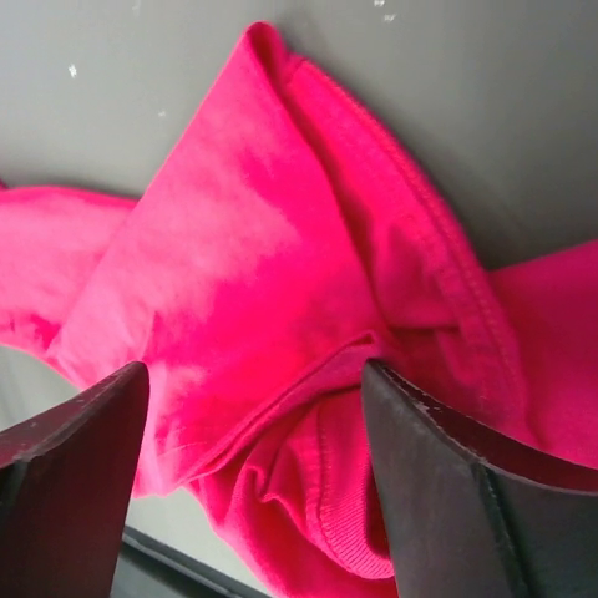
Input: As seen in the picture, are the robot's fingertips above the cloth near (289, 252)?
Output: no
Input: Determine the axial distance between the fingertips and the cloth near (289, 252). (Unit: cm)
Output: 3.7
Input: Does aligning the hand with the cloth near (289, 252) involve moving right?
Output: yes
